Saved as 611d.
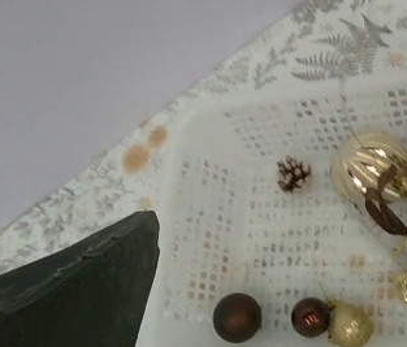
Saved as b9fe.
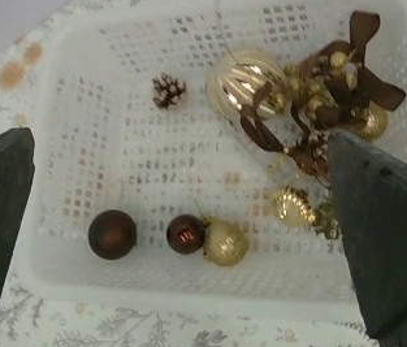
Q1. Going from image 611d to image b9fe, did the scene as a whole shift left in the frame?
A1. Yes

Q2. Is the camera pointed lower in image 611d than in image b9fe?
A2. No

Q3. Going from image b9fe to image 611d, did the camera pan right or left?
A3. Left

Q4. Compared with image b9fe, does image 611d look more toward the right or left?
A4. Left

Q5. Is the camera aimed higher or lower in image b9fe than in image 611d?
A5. Lower

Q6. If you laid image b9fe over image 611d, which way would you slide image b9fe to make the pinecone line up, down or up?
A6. Down

